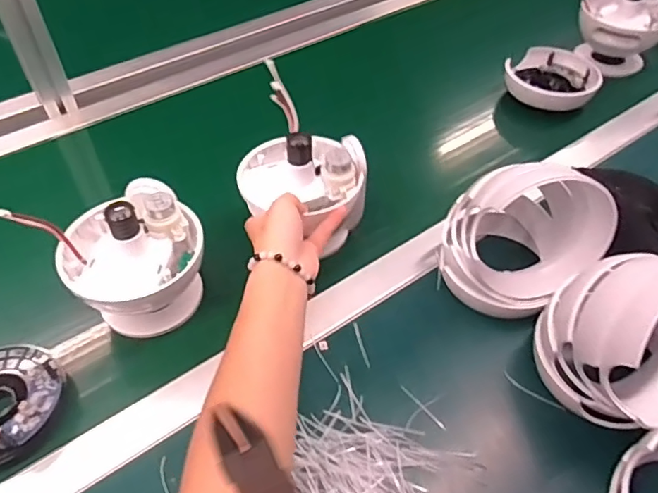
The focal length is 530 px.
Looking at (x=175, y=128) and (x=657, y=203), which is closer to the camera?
(x=657, y=203)

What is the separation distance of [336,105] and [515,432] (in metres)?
0.670

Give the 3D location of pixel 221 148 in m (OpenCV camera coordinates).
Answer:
(-0.218, -0.200, 1.074)

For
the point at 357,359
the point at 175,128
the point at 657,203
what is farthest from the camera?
the point at 175,128

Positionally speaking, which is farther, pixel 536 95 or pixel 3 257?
pixel 3 257

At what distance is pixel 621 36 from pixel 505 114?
181mm

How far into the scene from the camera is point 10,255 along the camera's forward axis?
3.013 ft

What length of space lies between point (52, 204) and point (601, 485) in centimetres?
95.8

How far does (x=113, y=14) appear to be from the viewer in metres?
1.777

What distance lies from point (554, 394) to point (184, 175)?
0.854 m

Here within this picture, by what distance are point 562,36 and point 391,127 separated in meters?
0.294

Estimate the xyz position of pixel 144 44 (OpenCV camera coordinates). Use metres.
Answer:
(-0.654, -0.718, 1.873)

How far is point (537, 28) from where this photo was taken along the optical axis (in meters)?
0.841

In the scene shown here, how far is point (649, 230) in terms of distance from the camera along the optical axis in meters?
0.488

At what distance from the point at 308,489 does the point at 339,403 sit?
0.231 ft

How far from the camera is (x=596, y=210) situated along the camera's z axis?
44.7 cm

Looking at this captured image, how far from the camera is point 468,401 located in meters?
0.433

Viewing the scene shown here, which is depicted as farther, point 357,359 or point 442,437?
point 357,359

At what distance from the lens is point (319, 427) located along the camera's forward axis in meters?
0.415

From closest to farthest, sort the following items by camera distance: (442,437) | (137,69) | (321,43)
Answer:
(442,437), (137,69), (321,43)

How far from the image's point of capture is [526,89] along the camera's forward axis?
2.291ft

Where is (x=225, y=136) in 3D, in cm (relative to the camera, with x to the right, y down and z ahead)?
(-20.9, -22.0, 106.4)

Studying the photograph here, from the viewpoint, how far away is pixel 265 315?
0.365 meters
